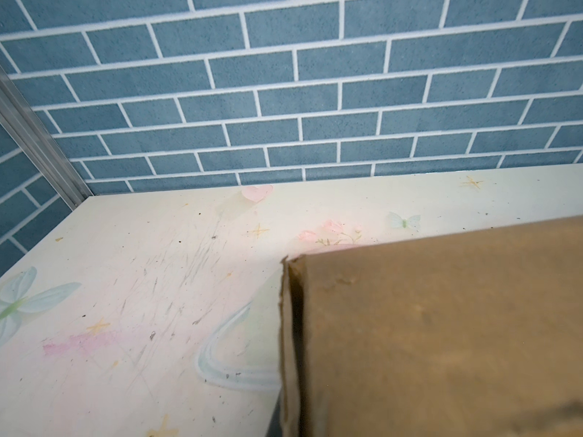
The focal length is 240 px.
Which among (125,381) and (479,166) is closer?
(125,381)

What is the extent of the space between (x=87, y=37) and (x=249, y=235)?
13.15 inches

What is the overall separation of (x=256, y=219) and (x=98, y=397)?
0.781 ft

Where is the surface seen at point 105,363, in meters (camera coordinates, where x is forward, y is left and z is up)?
(0.225, 0.173, -0.126)

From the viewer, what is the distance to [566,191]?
0.331 m

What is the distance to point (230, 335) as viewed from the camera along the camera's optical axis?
23.0cm

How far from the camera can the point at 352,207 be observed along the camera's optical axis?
0.357 m

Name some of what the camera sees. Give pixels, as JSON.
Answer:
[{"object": "box panel", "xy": [472, 322]}]

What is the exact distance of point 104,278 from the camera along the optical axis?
0.310 metres

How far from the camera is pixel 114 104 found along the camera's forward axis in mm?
415

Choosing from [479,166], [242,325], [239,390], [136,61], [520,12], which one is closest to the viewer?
[239,390]

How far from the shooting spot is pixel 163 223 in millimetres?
384

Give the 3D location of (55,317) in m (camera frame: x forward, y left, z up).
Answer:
(0.274, 0.260, -0.103)

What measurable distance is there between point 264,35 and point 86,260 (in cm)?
37.0

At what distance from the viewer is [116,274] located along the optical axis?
31.3 cm

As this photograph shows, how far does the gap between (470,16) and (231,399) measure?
1.562ft

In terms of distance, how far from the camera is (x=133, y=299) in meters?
0.280

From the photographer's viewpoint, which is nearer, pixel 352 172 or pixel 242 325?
pixel 242 325
